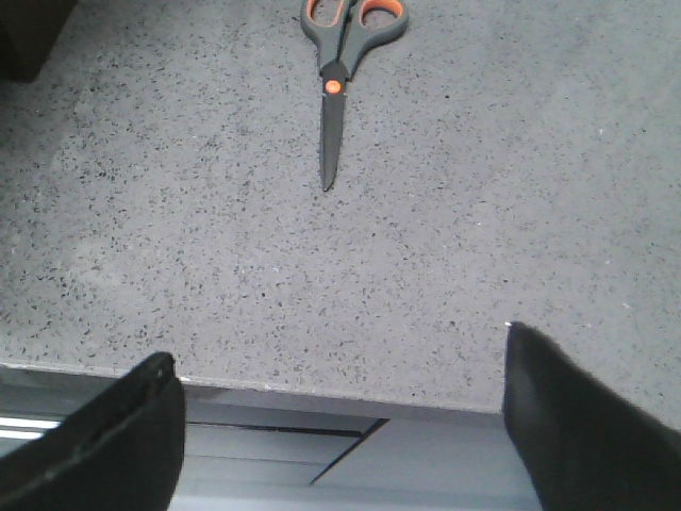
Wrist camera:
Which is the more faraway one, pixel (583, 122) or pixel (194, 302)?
pixel (583, 122)

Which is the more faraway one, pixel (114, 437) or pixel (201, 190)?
pixel (201, 190)

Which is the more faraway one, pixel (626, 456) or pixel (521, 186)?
pixel (521, 186)

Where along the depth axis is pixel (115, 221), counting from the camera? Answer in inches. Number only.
11.2

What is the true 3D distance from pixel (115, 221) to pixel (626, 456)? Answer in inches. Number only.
10.6

